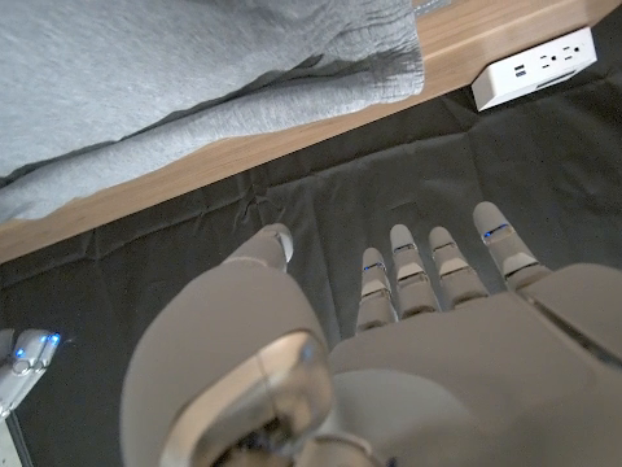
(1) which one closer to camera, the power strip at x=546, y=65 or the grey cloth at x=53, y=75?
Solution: grey cloth
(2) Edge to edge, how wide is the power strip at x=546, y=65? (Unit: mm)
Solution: 53
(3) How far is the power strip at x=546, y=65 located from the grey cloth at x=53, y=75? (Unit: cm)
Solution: 55.0
